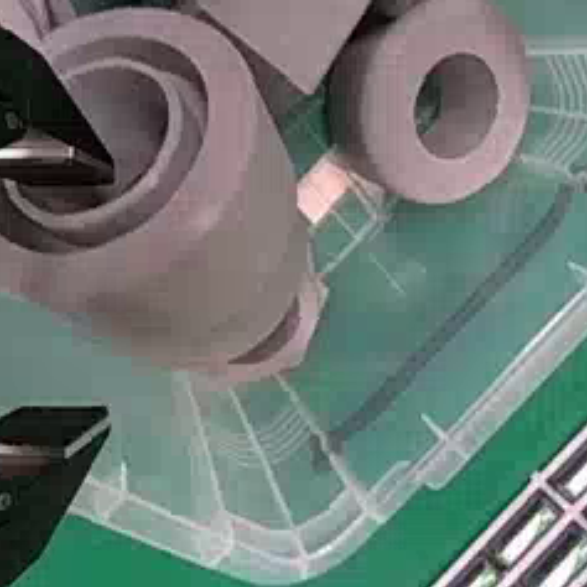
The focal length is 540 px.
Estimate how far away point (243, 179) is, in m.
0.159
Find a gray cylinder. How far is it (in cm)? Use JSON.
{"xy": [169, 266], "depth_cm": 15.8}
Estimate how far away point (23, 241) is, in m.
0.157
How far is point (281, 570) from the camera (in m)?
0.212
